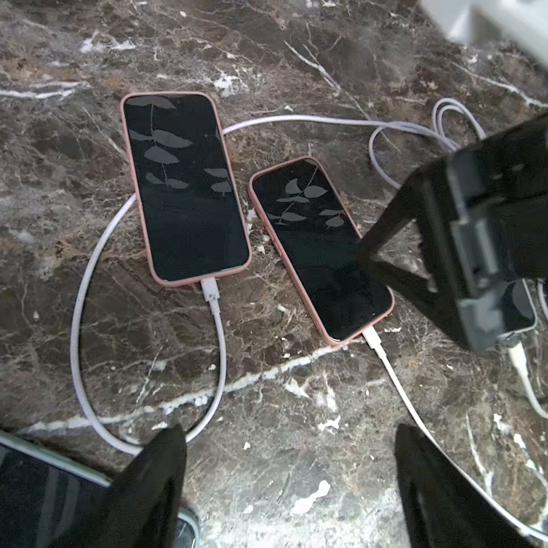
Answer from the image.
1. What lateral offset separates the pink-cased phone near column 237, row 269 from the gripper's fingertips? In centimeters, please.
3.9 cm left
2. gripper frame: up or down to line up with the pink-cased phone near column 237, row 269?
down
